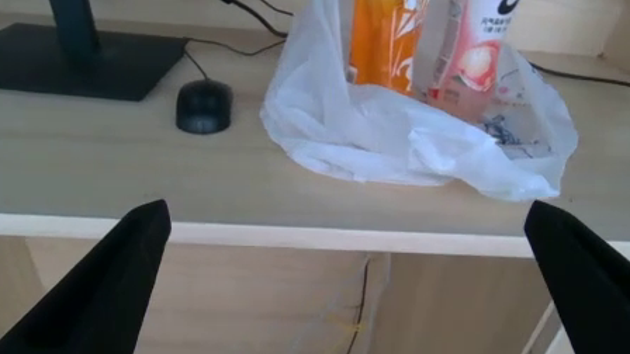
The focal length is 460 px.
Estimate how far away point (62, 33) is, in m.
0.512
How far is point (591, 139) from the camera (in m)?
0.480
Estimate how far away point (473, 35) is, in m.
0.428
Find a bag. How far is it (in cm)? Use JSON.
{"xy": [356, 132], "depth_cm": 36.2}
